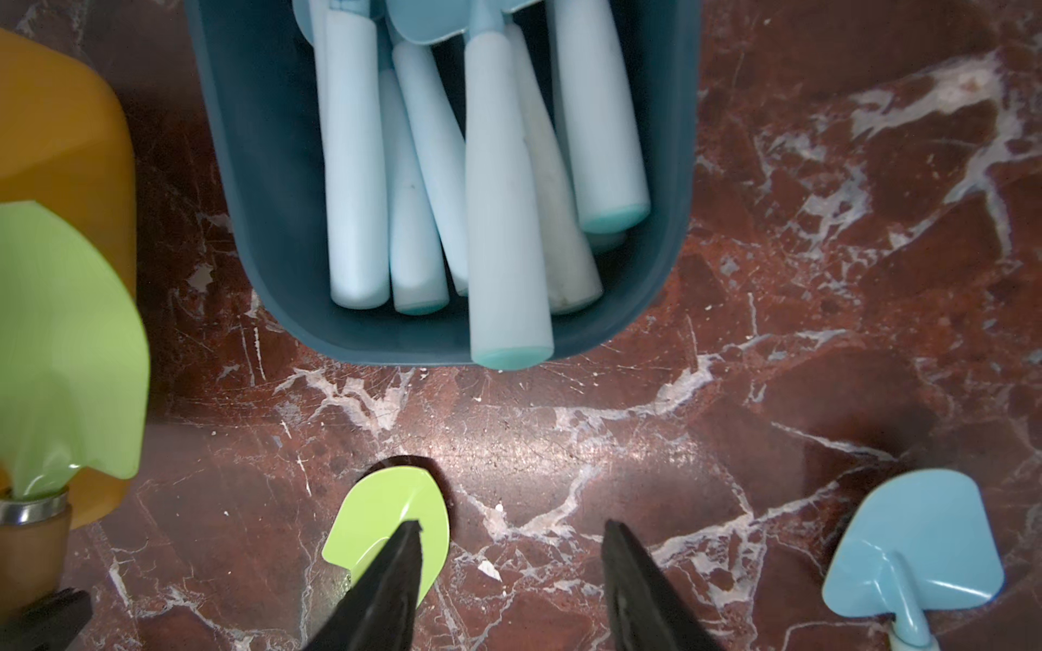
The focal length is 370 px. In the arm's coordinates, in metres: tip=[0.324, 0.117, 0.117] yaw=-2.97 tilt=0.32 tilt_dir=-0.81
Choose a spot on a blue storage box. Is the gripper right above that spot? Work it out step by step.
Blue storage box: at (255, 55)
Where the gripper would land: (549, 383)
Gap right in the image ≈ -0.122 m
Gap up in the image ≈ 0.140 m
Image right, in the arm's axes = (cos(yaw), sin(yaw)) = (cos(-2.97), sin(-2.97)) = (-0.985, -0.171)
Image up, in the arm's axes = (-sin(yaw), cos(yaw)) = (0.171, -0.985)
Move = gap right · image right + gap up · image up = -0.122 · (-0.985, -0.171) + 0.140 · (0.171, -0.985) = (0.144, -0.117) m
New position = tip + move = (0.324, 0.117) + (0.144, -0.117) = (0.468, 0.000) m
Length of the move = √(0.144² + (-0.117)²) = 0.186 m
Lined up (within 0.02 m)? 0.186 ≥ 0.02, so no
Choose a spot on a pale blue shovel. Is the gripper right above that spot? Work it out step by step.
Pale blue shovel: at (917, 554)
Where the gripper would land: (549, 383)
Gap right in the image ≈ 0.181 m
Gap up in the image ≈ -0.066 m
Image right, in the arm's axes = (cos(yaw), sin(yaw)) = (cos(-2.97), sin(-2.97)) = (-0.985, -0.171)
Image up, in the arm's axes = (-sin(yaw), cos(yaw)) = (0.171, -0.985)
Move = gap right · image right + gap up · image up = 0.181 · (-0.985, -0.171) + (-0.066) · (0.171, -0.985) = (-0.190, 0.034) m
New position = tip + move = (0.324, 0.117) + (-0.190, 0.034) = (0.134, 0.151) m
Length of the move = √((-0.190)² + 0.034²) = 0.193 m
Lined up (within 0.02 m)? 0.193 ≥ 0.02, so no
